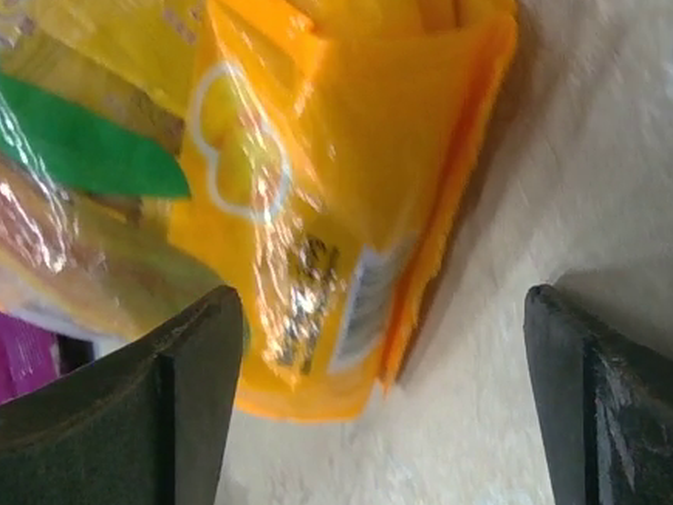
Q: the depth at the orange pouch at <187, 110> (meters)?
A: 0.132 m
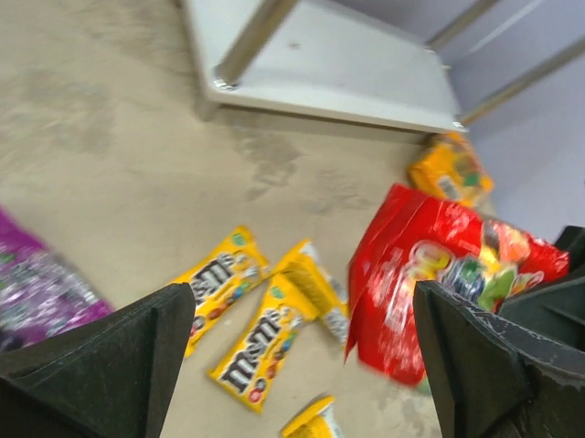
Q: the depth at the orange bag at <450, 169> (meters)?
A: 0.600 m
